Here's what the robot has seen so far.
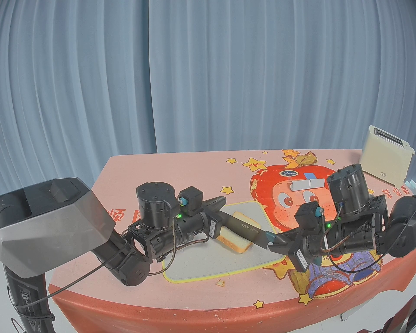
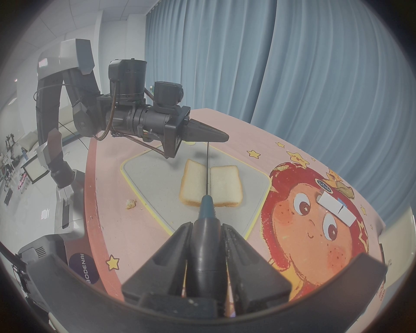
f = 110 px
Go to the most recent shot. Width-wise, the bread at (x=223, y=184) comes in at 52 millimetres.
